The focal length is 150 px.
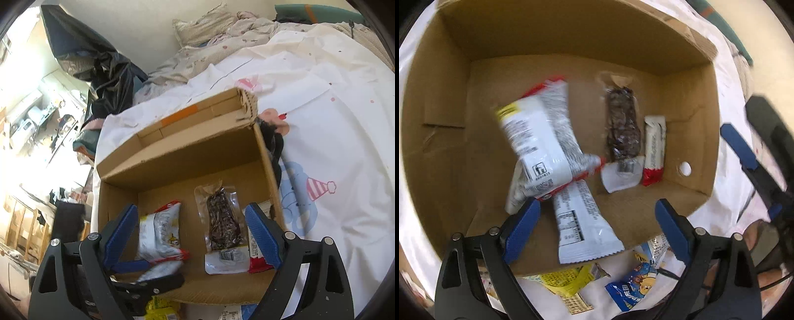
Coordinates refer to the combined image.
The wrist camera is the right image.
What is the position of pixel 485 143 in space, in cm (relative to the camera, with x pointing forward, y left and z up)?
(12.5, 11.4, 1.5)

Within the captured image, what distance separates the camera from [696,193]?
0.169 m

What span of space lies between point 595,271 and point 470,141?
0.193 m

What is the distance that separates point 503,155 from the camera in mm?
135

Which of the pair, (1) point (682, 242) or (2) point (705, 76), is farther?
(2) point (705, 76)

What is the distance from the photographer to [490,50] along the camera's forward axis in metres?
0.094

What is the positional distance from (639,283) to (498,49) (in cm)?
33.4

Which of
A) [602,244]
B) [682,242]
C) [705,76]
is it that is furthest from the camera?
[705,76]

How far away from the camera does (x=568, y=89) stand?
152 mm

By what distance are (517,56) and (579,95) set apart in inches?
3.46

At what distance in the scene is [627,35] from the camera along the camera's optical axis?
10.5cm

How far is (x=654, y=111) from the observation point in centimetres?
20.6

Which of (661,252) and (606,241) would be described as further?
(661,252)

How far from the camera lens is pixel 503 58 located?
0.115m

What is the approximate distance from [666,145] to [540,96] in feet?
0.622

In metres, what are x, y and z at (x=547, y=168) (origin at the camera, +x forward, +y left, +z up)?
(0.101, 0.035, -0.007)

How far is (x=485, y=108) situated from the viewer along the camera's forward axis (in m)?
0.118
